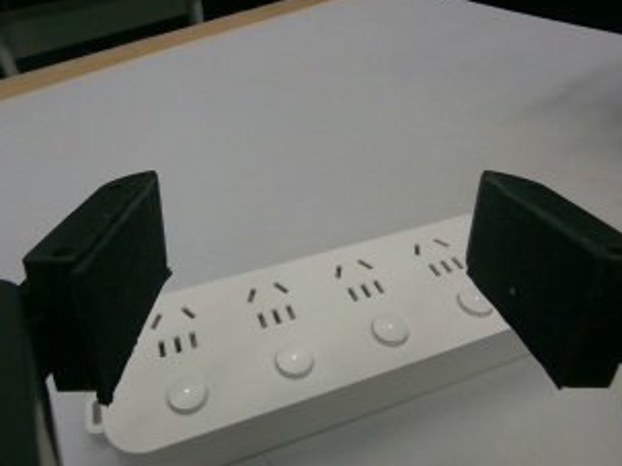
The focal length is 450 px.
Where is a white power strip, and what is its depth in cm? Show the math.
Pixel: (288, 347)
Opposite edges: (274, 266), (327, 426)
Size in pixels = sqrt((327 - 274)^2 + (426 - 266)^2) = 169 px
Actual size: about 7.2 cm
Depth = focal length * actual size / size in pixels = 450 * 7.2 / 169 = 19.2 cm
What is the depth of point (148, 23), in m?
1.670
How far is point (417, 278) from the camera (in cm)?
20.5
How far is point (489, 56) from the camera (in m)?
0.487
